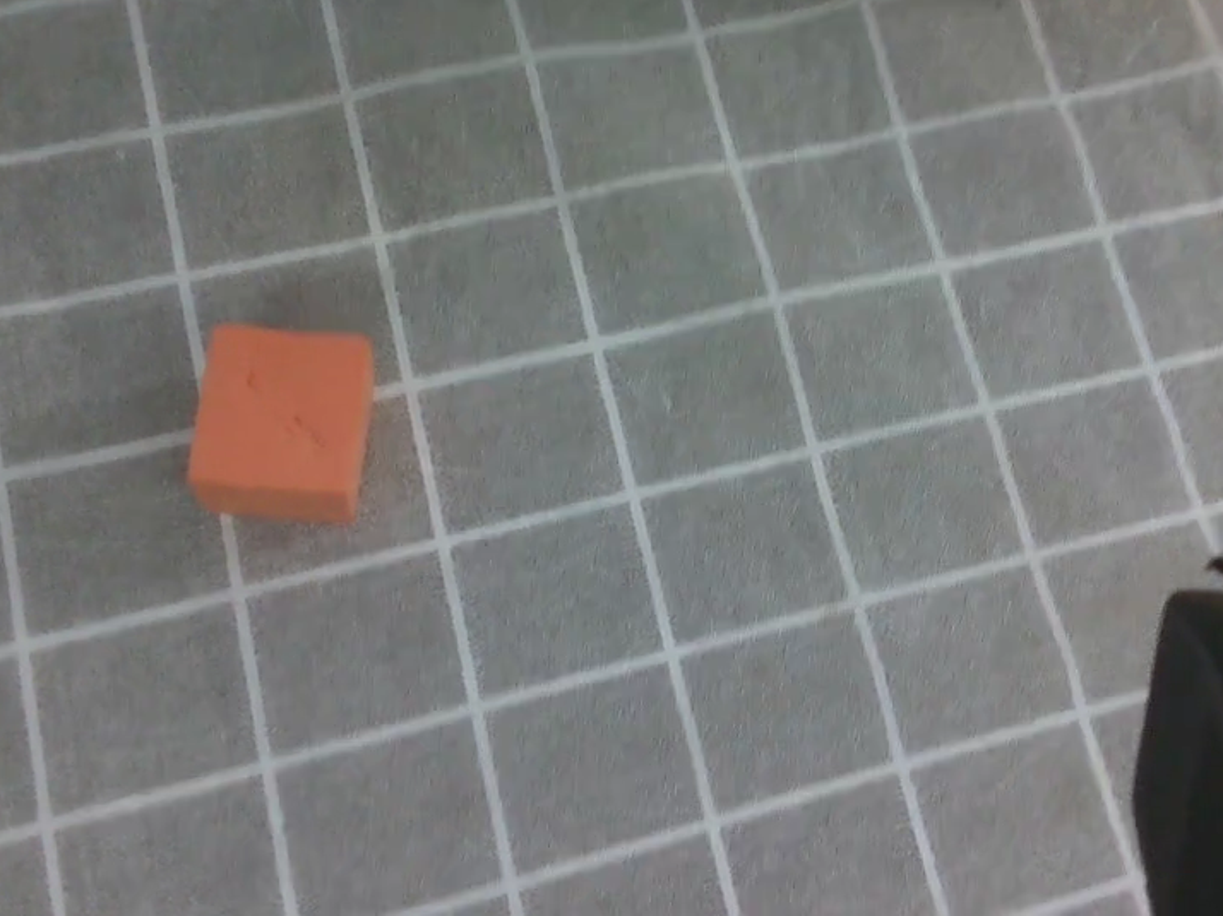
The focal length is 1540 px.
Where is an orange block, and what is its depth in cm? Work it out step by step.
Location: (286, 387)
Edges: (197, 414), (367, 433)
Apparent size = sqrt((367 - 197)**2 + (433 - 414)**2) = 171 px
Real size ~ 3.7 cm
Distance from the camera = focal length * real size / apparent size = 1540 * 3.7 / 171 = 33.3 cm
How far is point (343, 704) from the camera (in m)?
0.360
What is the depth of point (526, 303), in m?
0.399
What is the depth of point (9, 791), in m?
0.343
